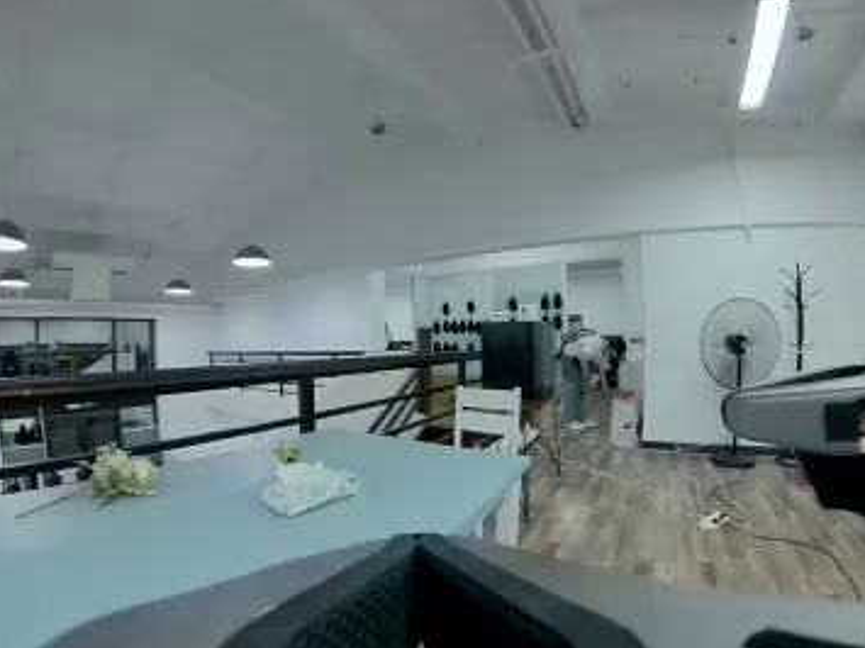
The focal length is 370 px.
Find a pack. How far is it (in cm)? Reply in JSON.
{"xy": [305, 490], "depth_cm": 68.1}
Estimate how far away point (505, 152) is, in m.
3.772
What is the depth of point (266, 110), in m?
3.188
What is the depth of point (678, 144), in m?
2.848
